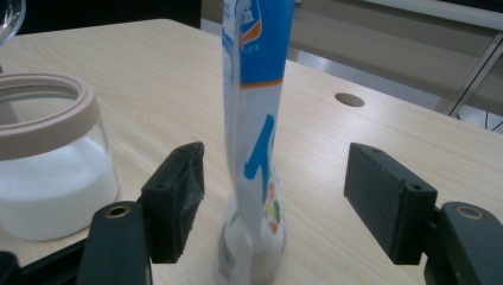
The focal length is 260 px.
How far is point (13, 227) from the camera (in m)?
0.169
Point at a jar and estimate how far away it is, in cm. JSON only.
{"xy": [58, 179], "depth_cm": 15.8}
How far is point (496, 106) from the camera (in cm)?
130.8
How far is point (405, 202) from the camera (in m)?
0.070
